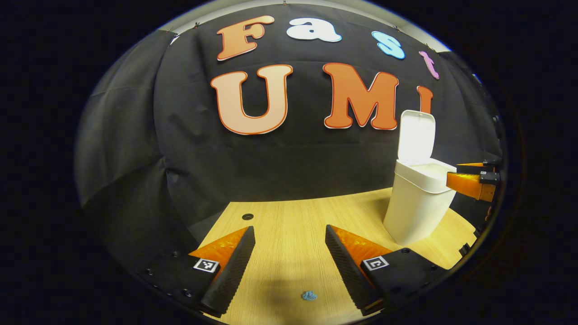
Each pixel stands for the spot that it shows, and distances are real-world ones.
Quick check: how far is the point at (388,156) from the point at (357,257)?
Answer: 0.639 m.
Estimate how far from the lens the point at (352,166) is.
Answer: 0.604 m.
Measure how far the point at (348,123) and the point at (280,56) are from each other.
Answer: 0.422 m.
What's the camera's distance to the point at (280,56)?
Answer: 0.425 m.
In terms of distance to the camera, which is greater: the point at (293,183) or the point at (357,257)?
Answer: The point at (293,183).
